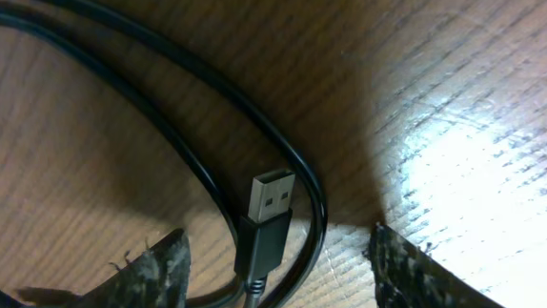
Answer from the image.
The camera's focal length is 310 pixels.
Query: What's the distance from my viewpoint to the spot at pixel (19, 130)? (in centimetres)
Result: 9.6 cm from the camera.
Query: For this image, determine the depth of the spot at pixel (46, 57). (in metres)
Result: Approximately 0.085 m.
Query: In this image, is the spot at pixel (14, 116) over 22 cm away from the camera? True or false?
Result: false
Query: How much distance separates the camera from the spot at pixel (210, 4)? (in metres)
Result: The depth is 0.073 m.
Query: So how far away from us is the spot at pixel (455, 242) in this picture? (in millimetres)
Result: Approximately 91 mm.
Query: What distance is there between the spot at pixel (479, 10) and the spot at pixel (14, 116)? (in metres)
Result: It comes to 0.129 m.
